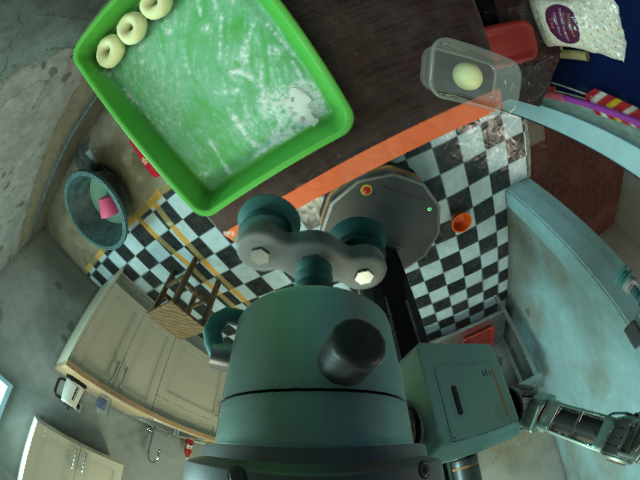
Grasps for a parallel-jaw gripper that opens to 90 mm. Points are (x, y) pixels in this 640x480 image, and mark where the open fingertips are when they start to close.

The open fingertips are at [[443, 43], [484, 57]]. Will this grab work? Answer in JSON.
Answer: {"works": false, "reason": "misses"}

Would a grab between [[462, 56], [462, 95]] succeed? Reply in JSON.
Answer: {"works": true}

